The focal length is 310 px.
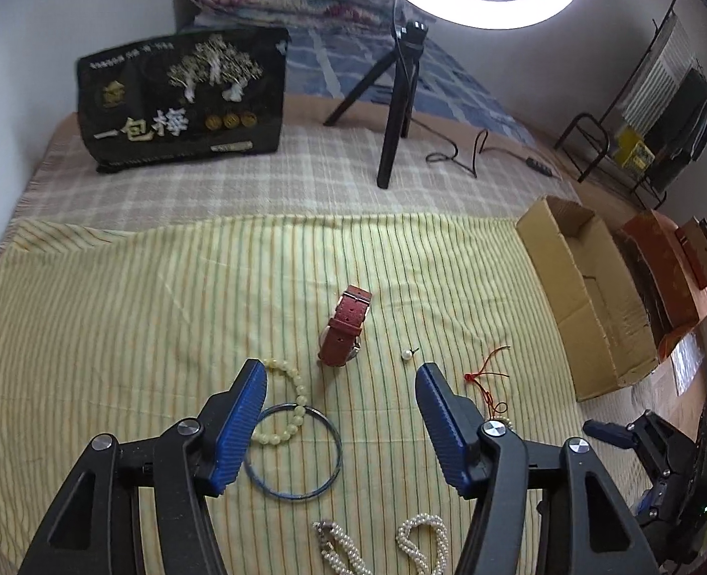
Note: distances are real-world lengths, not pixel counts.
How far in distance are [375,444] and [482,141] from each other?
535 mm

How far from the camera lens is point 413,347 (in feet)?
0.828

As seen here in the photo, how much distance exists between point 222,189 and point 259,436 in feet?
0.777

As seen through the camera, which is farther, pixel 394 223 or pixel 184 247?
pixel 394 223

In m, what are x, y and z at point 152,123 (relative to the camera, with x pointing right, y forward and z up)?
(-0.209, 0.240, 0.174)

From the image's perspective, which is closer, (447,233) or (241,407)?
(241,407)

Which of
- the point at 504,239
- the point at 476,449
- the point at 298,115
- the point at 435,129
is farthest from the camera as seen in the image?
the point at 435,129

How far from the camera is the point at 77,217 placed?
0.725 feet

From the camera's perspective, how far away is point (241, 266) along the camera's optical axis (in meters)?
0.247

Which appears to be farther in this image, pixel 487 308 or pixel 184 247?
pixel 487 308

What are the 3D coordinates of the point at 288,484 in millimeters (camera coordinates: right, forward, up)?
(-43, 178, -135)

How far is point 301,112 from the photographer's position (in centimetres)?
39.4

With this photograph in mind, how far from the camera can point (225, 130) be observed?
283mm

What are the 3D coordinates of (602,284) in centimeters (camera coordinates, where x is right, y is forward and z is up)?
(39.4, 37.1, 0.4)

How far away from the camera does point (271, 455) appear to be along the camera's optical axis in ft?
0.607

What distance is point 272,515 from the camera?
0.535ft

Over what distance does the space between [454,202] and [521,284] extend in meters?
0.131

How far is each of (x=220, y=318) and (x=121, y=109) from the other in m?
0.250

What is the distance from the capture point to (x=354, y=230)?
0.984 feet

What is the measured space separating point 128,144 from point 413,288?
0.339 metres

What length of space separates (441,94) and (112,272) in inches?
29.78

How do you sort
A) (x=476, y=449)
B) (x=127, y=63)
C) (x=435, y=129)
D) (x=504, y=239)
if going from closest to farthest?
(x=476, y=449) < (x=127, y=63) < (x=504, y=239) < (x=435, y=129)

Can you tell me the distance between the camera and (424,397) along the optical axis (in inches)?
3.99
